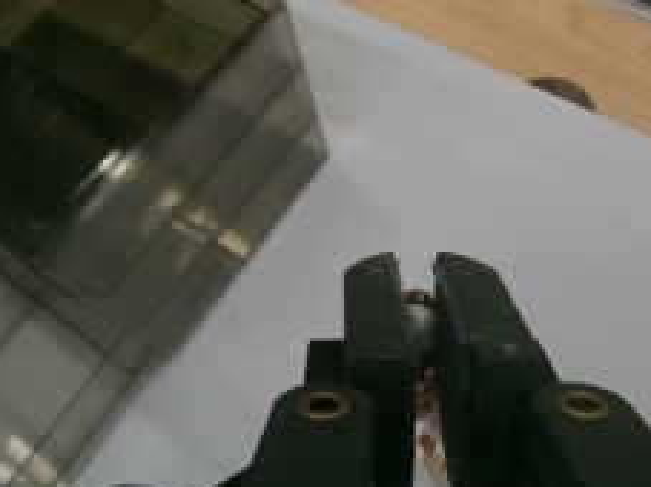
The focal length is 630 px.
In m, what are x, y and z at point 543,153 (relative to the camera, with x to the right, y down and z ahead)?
(0.109, -0.045, 0.308)

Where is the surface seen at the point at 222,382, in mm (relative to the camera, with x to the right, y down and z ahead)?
(-47, 64, 286)

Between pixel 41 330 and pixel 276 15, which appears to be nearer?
pixel 276 15

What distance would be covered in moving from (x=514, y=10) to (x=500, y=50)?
0.03 m

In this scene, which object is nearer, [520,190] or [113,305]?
[113,305]

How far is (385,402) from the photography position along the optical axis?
0.08m

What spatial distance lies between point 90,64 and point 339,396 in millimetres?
236

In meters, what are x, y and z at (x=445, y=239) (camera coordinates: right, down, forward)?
(0.058, -0.002, 0.297)

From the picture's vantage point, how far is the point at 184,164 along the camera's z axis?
9.43 inches

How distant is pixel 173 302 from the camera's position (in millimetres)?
274

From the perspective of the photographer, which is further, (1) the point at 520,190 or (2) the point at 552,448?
(1) the point at 520,190

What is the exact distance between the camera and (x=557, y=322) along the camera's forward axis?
0.879 feet

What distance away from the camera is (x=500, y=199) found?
0.988 feet

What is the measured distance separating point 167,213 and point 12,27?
132 mm

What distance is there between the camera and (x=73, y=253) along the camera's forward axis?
21.3 centimetres

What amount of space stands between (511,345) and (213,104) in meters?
0.18

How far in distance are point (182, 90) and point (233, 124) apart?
23 millimetres

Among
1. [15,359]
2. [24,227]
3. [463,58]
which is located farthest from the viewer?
[463,58]

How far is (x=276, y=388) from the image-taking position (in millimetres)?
279

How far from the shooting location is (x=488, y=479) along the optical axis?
0.08 meters

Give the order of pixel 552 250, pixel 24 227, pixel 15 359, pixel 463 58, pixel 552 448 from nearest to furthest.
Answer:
pixel 552 448
pixel 24 227
pixel 552 250
pixel 15 359
pixel 463 58

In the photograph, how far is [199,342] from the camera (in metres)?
0.30

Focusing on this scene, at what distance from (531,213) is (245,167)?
0.14m
